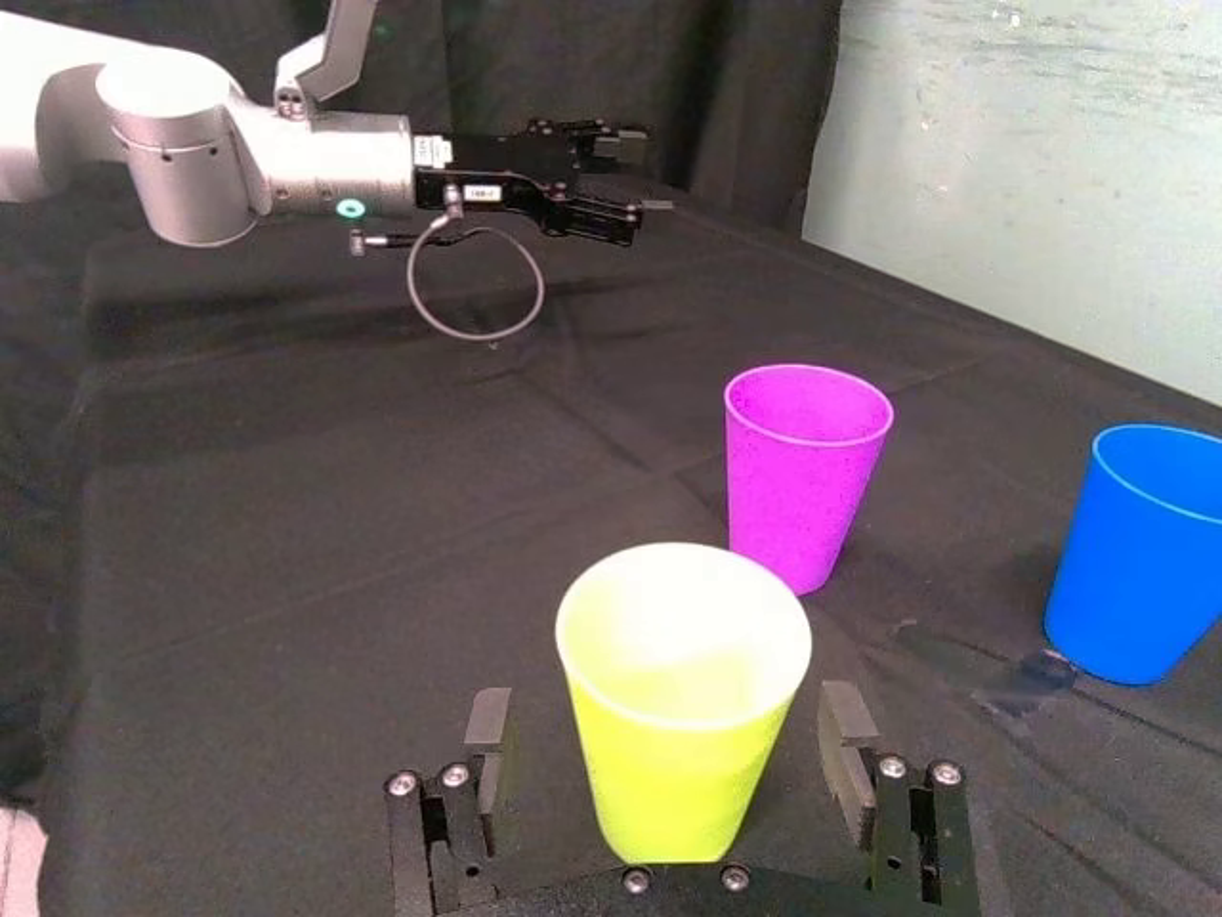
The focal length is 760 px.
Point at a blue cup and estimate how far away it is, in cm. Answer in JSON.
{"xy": [1135, 600], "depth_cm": 25.5}
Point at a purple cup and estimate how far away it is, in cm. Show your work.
Position in the image: (812, 402)
Opposite edges: (727, 445), (860, 499)
Size in pixels = sqrt((860 - 727)^2 + (499 - 445)^2) = 144 px
Physical size: about 5.4 cm
Depth = focal length * physical size / size in pixels = 760 * 5.4 / 144 = 28.5 cm
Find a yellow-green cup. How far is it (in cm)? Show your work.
Position in the image: (680, 639)
Opposite edges: (661, 543), (731, 840)
Size in pixels = sqrt((731 - 661)^2 + (840 - 543)^2) = 305 px
Physical size: about 8.7 cm
Depth = focal length * physical size / size in pixels = 760 * 8.7 / 305 = 21.7 cm
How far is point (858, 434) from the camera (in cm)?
30.3
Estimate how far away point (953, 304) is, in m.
0.586
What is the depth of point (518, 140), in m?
0.446
